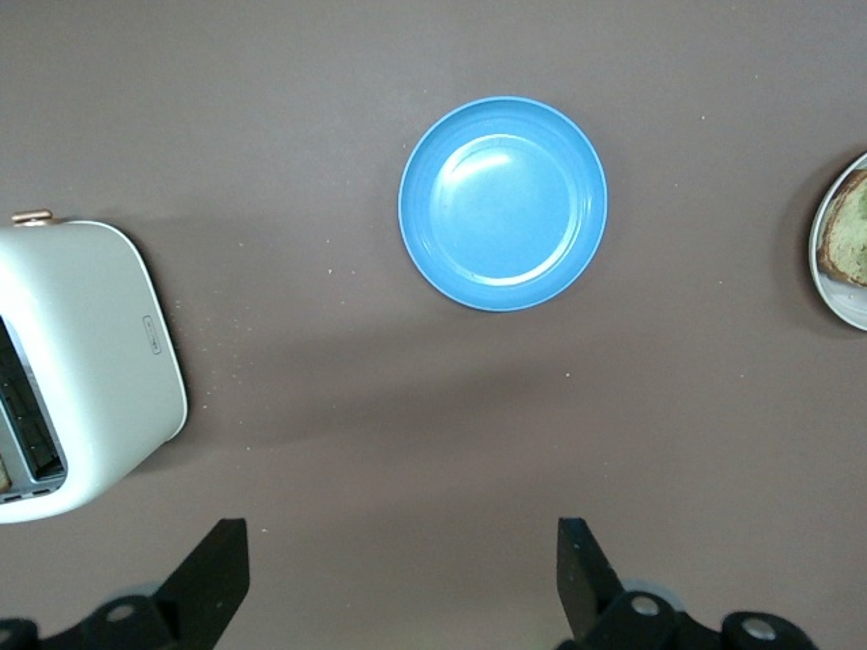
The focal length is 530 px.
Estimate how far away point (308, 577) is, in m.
0.60
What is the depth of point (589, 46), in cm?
48.7
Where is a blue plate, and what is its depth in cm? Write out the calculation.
Location: (504, 190)
Endpoints: (502, 98), (502, 310)
Apparent size = 310 - 98 = 212 px
Physical size ~ 19.8 cm
Distance from the camera = focal length * physical size / apparent size = 530 * 19.8 / 212 = 49.5 cm
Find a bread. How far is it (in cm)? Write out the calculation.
Location: (844, 233)
Endpoints: (841, 184), (841, 280)
Apparent size = 280 - 184 = 96 px
Physical size ~ 9.4 cm
Distance from the camera = focal length * physical size / apparent size = 530 * 9.4 / 96 = 51.9 cm
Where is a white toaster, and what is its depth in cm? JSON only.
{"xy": [91, 385], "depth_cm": 39.6}
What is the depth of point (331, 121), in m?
0.49
